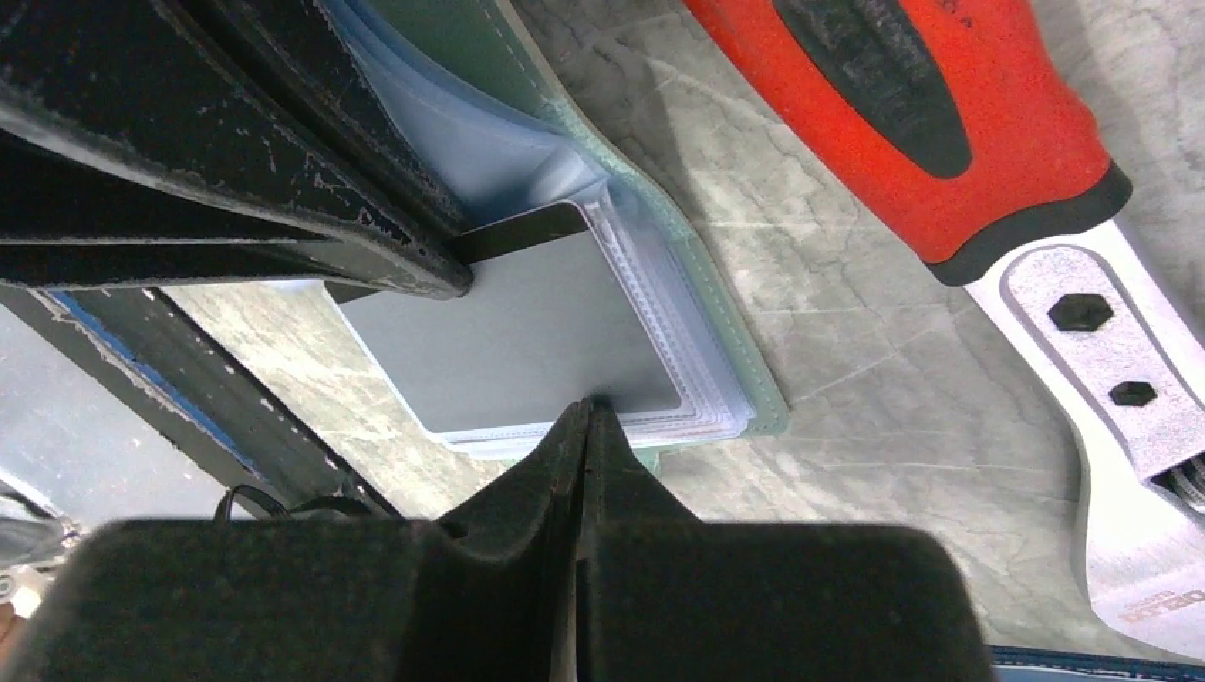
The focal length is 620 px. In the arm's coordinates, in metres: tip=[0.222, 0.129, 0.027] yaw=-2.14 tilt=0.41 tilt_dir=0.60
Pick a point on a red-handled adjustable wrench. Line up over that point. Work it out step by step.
Red-handled adjustable wrench: pixel (914, 85)
Going straight down, the gripper lands at: (624, 355)
Error right in the image ≈ 0.050 m
Error up in the image ≈ 0.082 m
Image right, in the arm's axes = (cos(yaw), sin(yaw)) = (cos(-2.14), sin(-2.14)) = (-0.539, -0.842)
Image up, in the arm's axes = (-sin(yaw), cos(yaw)) = (0.842, -0.539)
Move = error right × image right + error up × image up = 0.050 × (-0.539, -0.842) + 0.082 × (0.842, -0.539) = (0.042, -0.086) m
Goal = tip + move = (0.222, 0.129) + (0.042, -0.086) = (0.264, 0.043) m
Distance to move = √(0.042² + (-0.086)²) = 0.096 m
Lined up before the move (within 0.02 m)? 0.096 ≥ 0.02, so no
